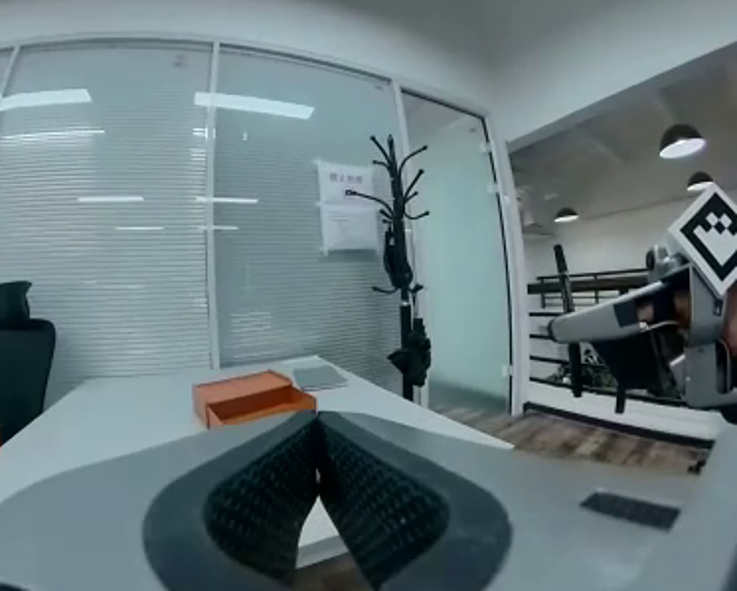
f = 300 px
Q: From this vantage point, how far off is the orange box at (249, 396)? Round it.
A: around 2 ft
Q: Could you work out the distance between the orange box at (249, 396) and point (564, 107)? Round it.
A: around 9 ft
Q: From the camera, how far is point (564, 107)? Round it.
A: around 6 ft
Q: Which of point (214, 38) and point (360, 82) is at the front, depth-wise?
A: point (214, 38)
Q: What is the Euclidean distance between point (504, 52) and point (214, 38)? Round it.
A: around 8 ft
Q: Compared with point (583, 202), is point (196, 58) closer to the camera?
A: yes
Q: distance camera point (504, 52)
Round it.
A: around 7 ft
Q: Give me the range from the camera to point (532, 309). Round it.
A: around 8 ft
